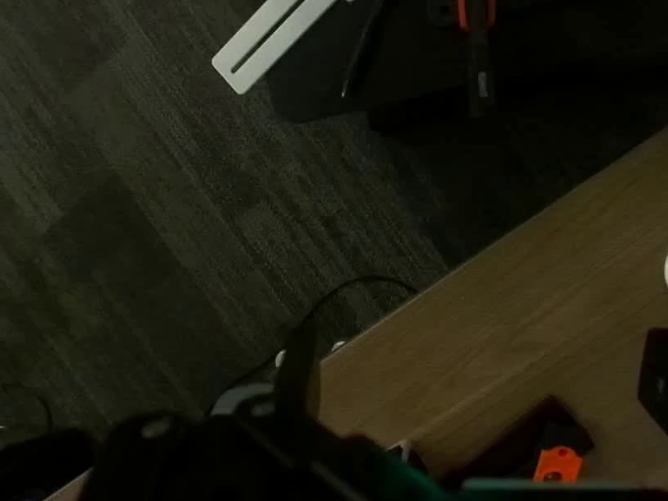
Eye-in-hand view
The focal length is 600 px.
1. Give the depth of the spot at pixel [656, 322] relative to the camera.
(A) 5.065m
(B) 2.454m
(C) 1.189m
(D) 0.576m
D
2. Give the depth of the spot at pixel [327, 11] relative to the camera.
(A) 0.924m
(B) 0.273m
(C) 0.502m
C
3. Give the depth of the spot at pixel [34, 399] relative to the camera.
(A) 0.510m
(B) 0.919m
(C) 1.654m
C
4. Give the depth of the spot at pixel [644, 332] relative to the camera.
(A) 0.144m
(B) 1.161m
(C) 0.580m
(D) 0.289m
C
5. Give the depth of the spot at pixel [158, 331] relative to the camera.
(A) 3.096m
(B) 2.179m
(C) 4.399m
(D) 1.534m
D
